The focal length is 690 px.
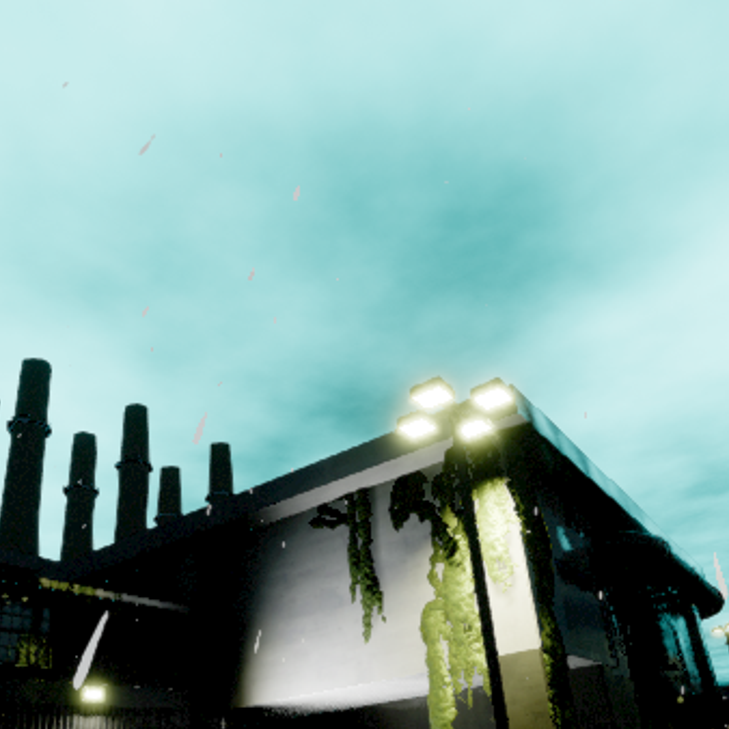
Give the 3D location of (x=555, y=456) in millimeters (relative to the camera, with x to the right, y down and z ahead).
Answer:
(4849, 2544, 17289)

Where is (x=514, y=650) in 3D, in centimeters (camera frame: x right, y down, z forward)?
(311, 601, 1332)

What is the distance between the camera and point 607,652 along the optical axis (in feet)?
61.0

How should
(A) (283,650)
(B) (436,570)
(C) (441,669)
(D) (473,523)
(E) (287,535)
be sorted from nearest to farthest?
(D) (473,523), (C) (441,669), (B) (436,570), (A) (283,650), (E) (287,535)

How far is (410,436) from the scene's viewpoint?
15184mm

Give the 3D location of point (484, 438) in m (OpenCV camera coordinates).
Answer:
(2.79, 1.94, 15.92)

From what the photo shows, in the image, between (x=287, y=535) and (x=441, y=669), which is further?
(x=287, y=535)

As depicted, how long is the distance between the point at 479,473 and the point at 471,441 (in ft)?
2.88

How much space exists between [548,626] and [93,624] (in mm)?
10602

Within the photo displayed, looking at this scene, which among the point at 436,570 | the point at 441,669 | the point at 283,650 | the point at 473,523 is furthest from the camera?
the point at 283,650

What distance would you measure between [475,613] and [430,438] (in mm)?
4182

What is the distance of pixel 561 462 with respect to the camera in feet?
58.0

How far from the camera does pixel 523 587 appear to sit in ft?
45.4

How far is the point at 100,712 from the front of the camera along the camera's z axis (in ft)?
48.4

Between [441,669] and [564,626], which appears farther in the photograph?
[564,626]

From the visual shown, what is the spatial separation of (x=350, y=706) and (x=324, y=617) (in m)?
4.61

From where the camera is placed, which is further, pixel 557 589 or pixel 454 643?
pixel 557 589

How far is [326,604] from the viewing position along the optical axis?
1710 cm

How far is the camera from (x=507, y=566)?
1410 cm

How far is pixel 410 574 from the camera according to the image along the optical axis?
1606 cm

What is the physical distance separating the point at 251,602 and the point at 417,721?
19.4ft

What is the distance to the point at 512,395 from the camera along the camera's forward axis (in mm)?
14198

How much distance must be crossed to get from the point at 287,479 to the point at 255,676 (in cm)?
541
